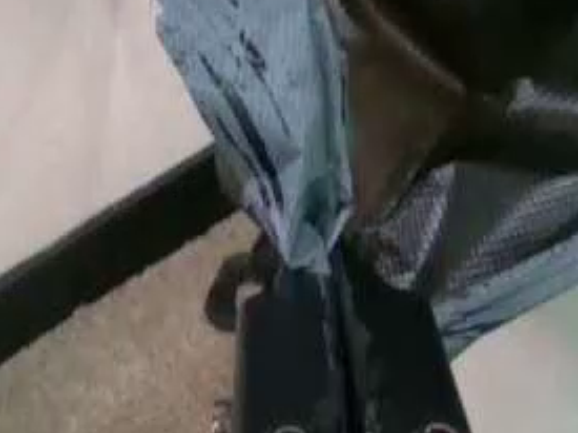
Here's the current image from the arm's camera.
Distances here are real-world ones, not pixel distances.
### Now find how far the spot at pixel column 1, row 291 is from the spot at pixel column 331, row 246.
I get 42.9 cm.

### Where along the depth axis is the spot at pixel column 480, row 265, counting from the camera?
I'd say 12.7 cm.

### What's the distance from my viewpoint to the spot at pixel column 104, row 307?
53.1 cm or so.

